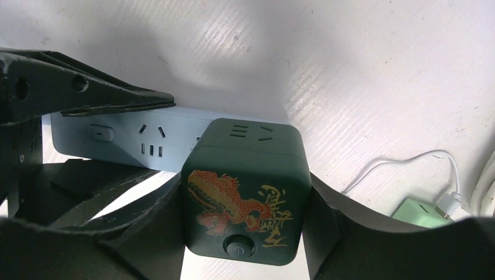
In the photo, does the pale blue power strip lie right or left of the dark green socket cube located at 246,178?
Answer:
left
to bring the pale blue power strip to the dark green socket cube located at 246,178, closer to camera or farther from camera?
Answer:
closer
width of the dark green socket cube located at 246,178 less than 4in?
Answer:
Yep
